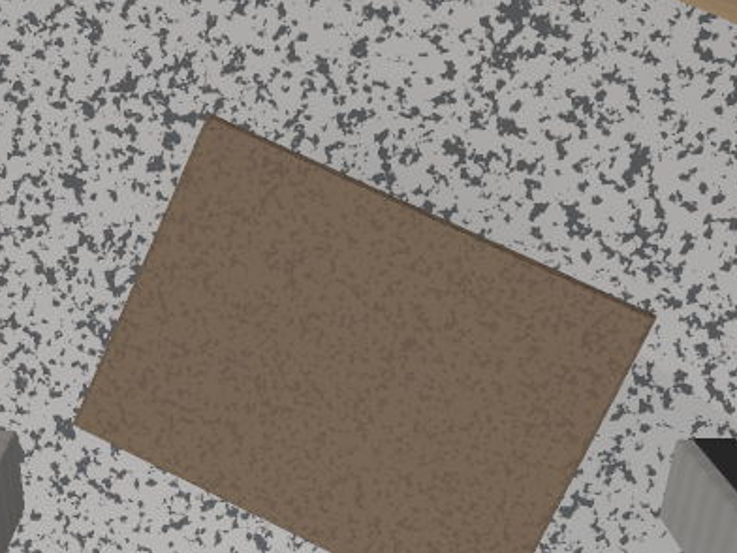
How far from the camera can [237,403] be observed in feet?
0.435

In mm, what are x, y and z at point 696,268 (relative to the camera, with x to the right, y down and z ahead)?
(79, -2, 229)

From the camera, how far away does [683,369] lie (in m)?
0.230

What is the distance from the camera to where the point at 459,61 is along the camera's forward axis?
0.228m

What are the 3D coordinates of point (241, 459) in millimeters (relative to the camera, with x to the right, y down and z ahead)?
(-19, 28, 133)

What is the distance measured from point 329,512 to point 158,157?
127 millimetres

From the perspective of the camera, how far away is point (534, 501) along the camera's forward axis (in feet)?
0.435

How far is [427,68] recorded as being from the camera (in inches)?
8.97

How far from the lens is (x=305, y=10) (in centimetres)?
22.8

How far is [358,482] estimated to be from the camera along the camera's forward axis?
133 millimetres

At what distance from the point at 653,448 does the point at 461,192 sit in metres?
0.080

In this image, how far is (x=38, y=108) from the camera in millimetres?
230
